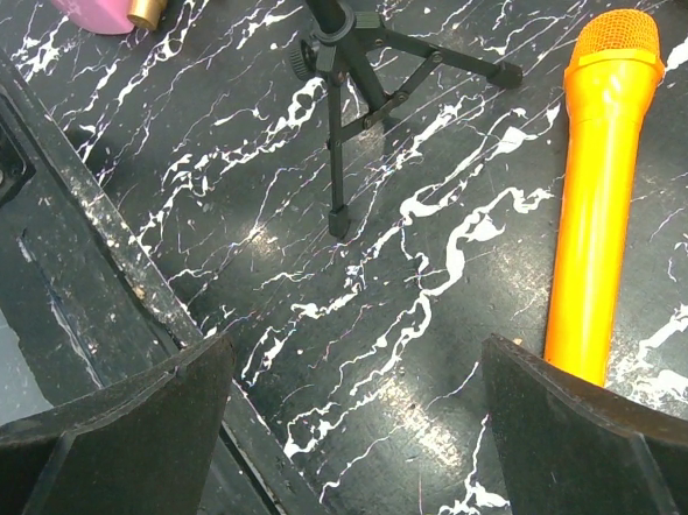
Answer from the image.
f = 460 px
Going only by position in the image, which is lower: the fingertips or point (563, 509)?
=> point (563, 509)
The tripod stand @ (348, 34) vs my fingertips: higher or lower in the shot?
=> higher
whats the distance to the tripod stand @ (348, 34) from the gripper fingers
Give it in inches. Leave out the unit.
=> 6.7
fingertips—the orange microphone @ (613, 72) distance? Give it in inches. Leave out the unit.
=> 8.1
